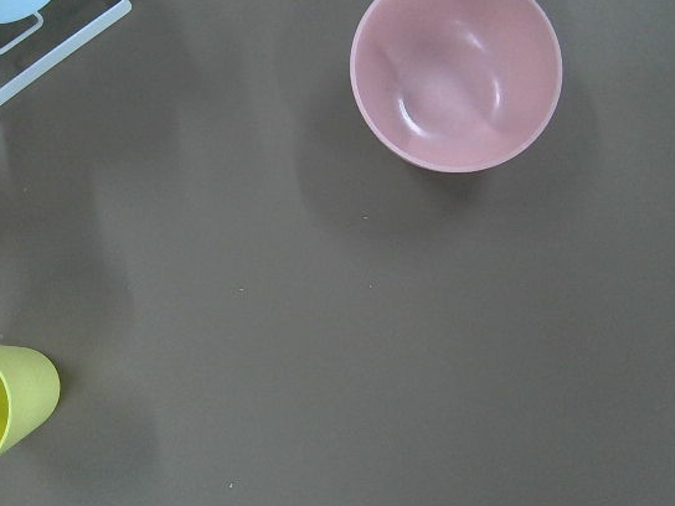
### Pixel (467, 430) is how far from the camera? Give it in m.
0.397 m

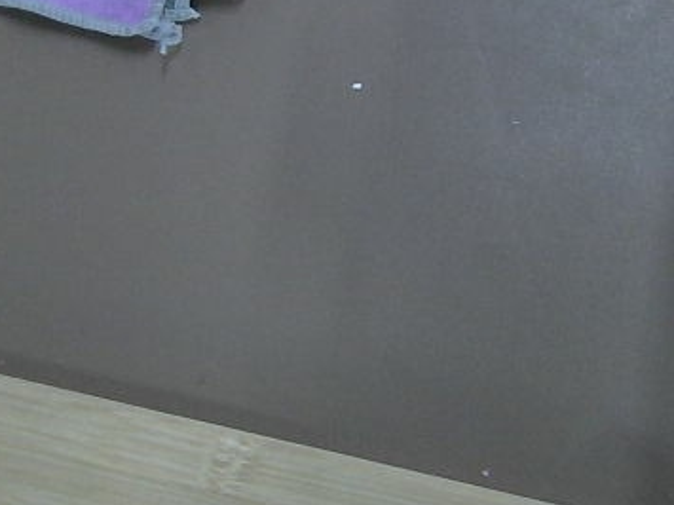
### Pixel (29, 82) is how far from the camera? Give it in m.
0.358 m

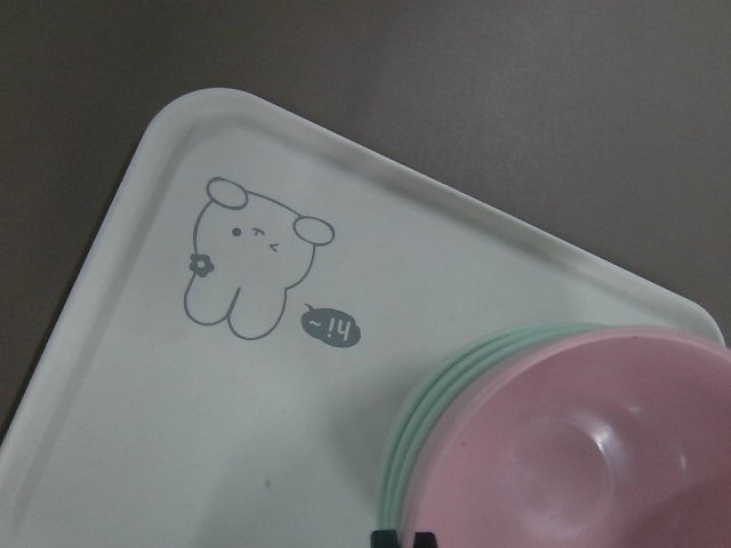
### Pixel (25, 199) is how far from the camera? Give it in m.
0.216 m

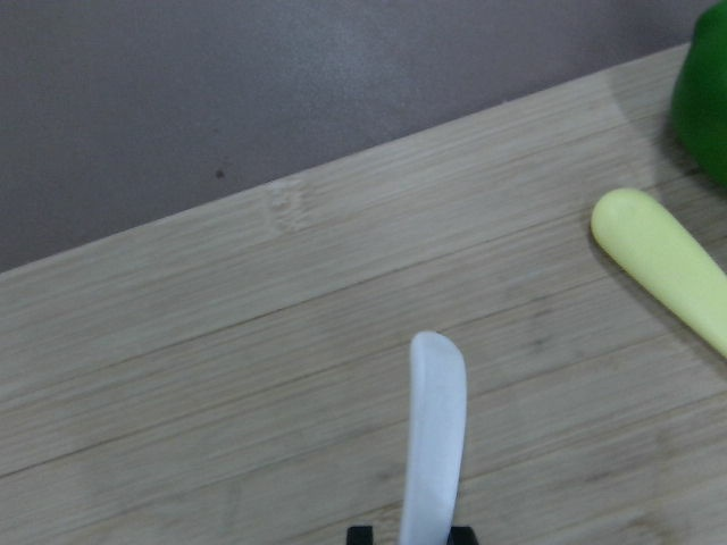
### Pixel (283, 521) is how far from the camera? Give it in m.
0.161 m

